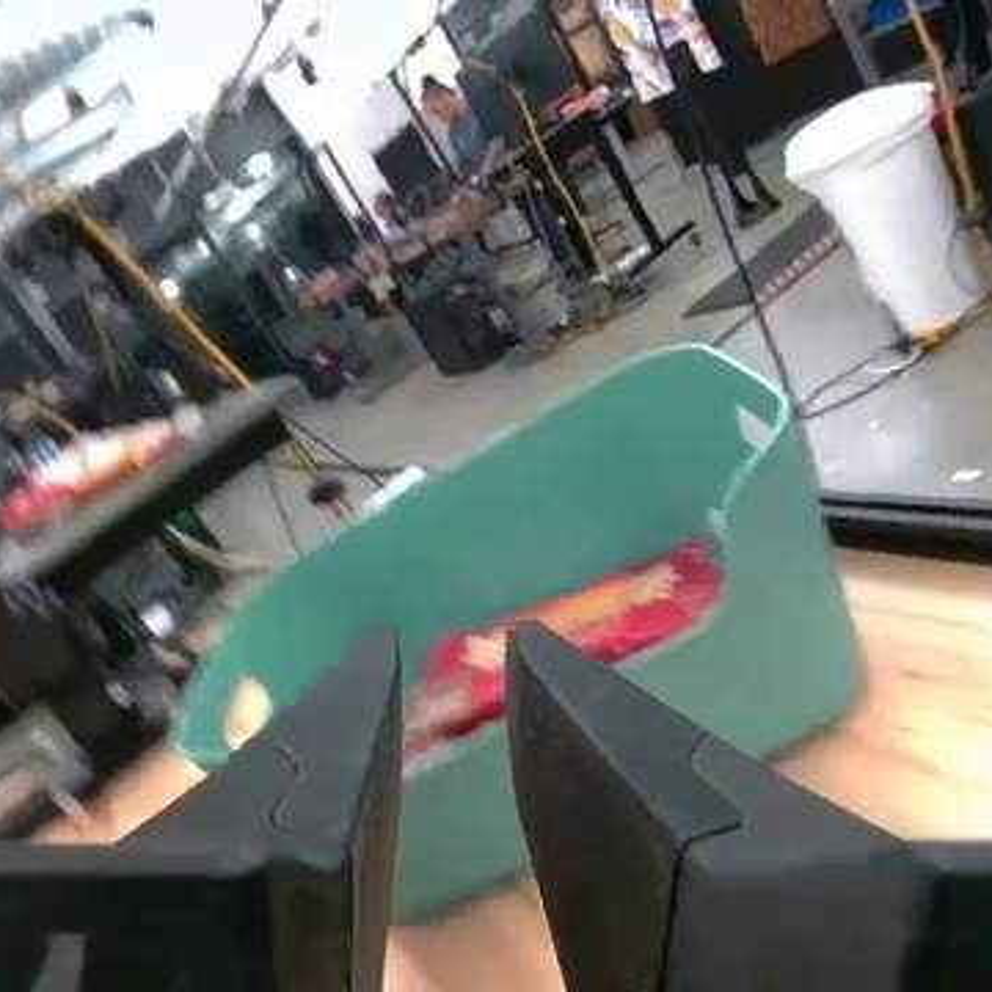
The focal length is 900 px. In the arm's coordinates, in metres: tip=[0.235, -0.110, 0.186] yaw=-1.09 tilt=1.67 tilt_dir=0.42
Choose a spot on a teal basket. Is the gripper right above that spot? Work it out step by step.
Teal basket: pixel (662, 464)
Going straight down, the gripper lands: below the image
Error right in the image ≈ 0.088 m
Error up in the image ≈ 0.346 m
Image right, in the arm's axes = (cos(yaw), sin(yaw)) = (cos(-1.09), sin(-1.09)) = (0.462, -0.887)
Image up, in the arm's axes = (-sin(yaw), cos(yaw)) = (0.887, 0.462)
Move = error right × image right + error up × image up = 0.088 × (0.462, -0.887) + 0.346 × (0.887, 0.462) = (0.348, 0.082) m
Target = tip + move = (0.235, -0.110) + (0.348, 0.082) = (0.583, -0.028) m
Distance to move = √(0.348² + 0.082²) = 0.358 m
Lined up (within 0.02 m)? 0.358 ≥ 0.02, so no
